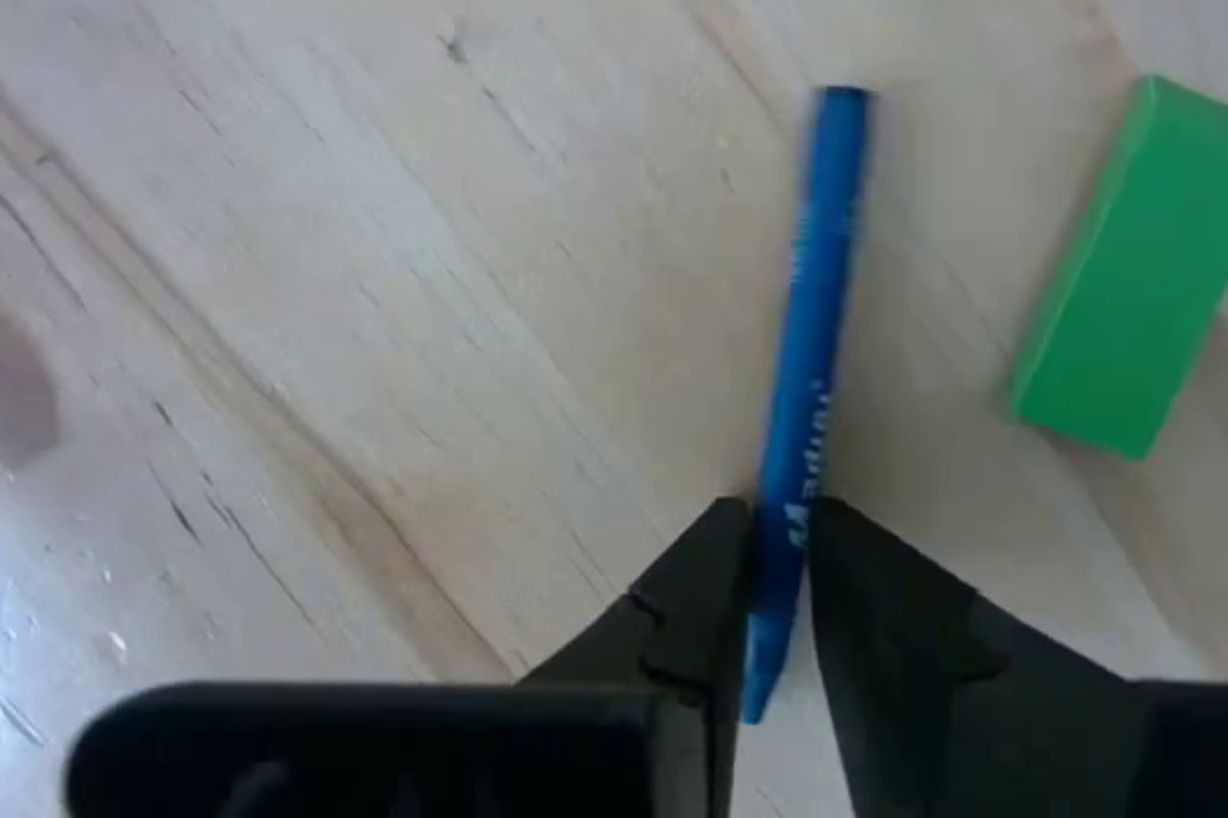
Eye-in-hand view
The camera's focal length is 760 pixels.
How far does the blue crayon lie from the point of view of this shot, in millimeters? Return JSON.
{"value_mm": 95}

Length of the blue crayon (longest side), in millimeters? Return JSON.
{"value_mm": 84}

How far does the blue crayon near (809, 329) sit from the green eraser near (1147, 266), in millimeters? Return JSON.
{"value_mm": 44}

